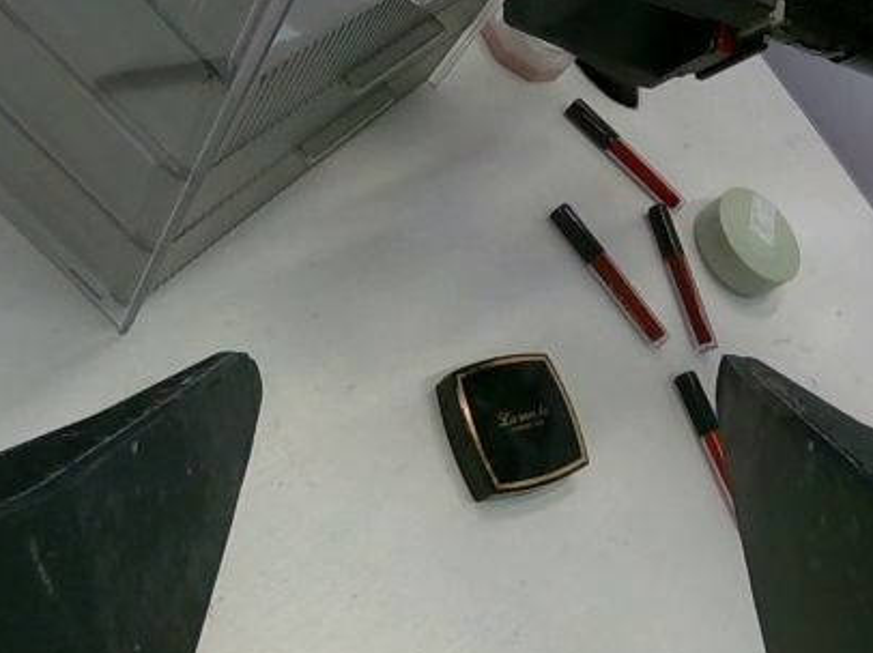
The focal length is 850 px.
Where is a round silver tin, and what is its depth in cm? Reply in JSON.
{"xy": [747, 237], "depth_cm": 57.5}
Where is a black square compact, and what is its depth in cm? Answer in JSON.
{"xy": [510, 428], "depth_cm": 40.9}
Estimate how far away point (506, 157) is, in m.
0.525
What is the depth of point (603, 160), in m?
0.575
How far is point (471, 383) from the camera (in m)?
0.409
